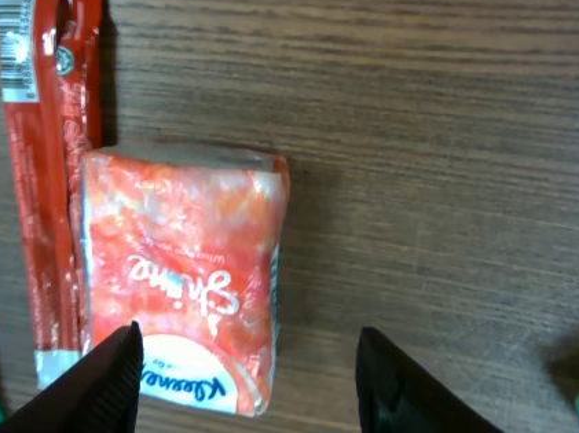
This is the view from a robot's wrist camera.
The thin red crinkled plastic packet seen at (184, 201) is roughly 5.4 centimetres across.
